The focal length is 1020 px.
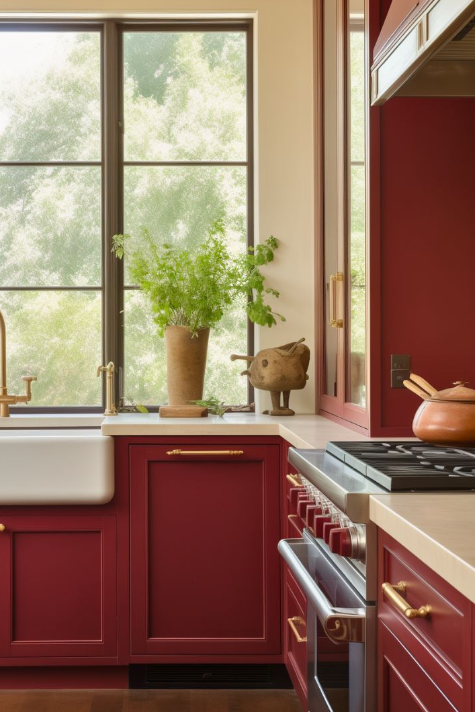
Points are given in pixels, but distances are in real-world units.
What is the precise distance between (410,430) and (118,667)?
142 cm

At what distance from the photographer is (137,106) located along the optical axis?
14.3ft

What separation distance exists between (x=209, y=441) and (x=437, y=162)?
124 centimetres

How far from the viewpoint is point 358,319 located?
3.32 meters

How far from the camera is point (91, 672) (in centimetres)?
363

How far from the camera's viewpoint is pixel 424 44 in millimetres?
2063

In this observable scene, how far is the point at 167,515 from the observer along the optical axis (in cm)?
360

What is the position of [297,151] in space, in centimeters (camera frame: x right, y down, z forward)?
(25, -84, 424)

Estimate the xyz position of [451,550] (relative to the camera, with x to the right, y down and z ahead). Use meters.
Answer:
(0.29, 0.26, 1.37)

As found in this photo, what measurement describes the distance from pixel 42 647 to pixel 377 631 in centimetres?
197

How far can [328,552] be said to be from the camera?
92.2 inches

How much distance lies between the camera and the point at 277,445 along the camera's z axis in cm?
360

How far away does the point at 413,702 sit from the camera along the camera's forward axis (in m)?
1.67

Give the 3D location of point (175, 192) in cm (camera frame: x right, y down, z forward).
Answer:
(-27, -70, 436)

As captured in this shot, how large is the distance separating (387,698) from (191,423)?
71.2 inches

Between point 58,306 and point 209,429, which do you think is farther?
point 58,306

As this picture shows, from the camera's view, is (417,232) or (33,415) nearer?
(417,232)

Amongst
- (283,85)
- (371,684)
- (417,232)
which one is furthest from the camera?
(283,85)

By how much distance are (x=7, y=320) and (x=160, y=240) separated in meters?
0.73

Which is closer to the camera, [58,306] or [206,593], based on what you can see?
[206,593]

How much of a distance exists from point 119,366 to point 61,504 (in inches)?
35.4

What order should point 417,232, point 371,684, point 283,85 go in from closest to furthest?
point 371,684 < point 417,232 < point 283,85

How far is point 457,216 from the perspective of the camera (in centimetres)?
312
